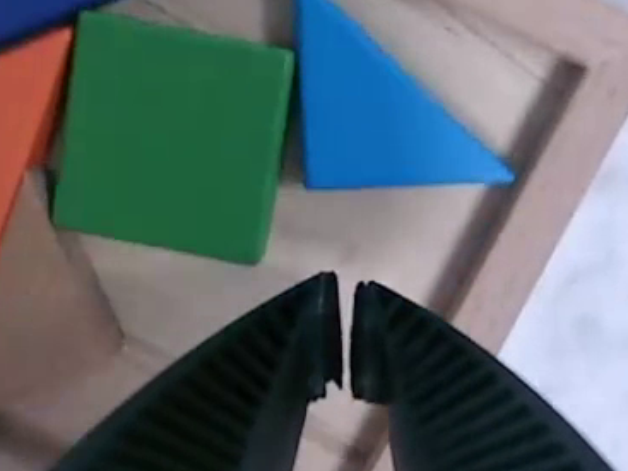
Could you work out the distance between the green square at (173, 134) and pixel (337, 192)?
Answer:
2.9 centimeters
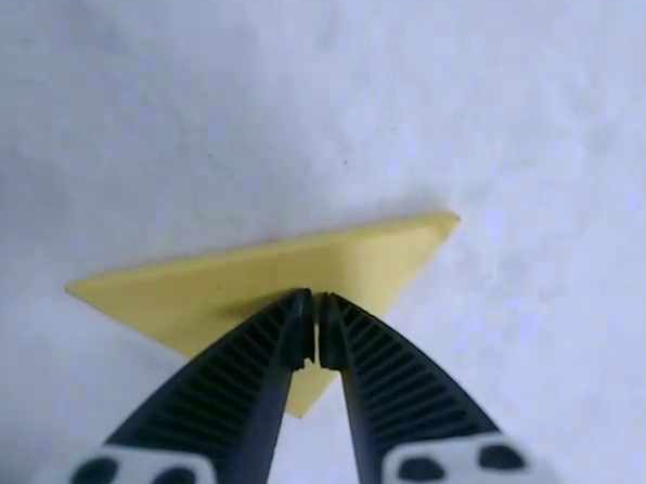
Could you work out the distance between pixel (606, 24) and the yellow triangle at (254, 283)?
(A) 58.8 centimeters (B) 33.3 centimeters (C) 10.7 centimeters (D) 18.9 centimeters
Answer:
C
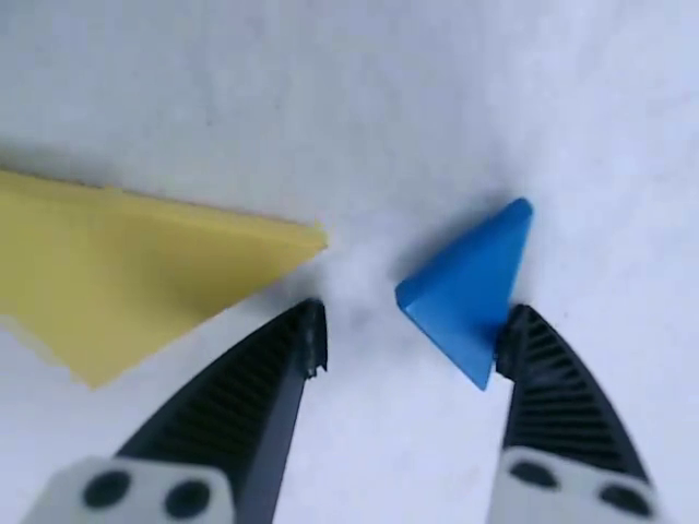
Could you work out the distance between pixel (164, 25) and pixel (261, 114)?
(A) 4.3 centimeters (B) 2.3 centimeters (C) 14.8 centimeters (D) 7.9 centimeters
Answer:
B
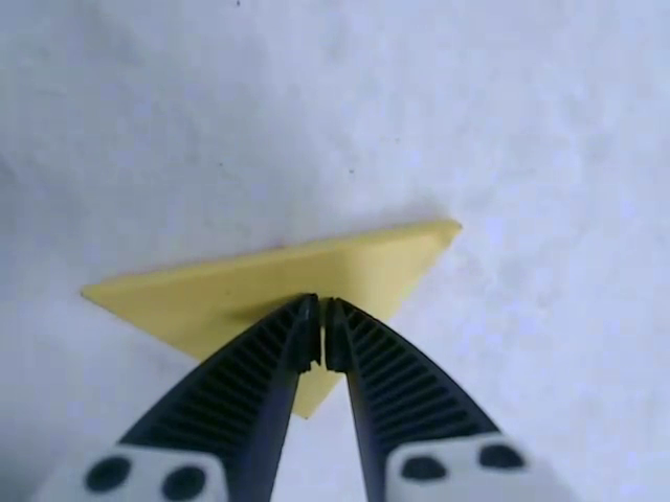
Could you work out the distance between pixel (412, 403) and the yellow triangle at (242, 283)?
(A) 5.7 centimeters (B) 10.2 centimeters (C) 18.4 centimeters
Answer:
A
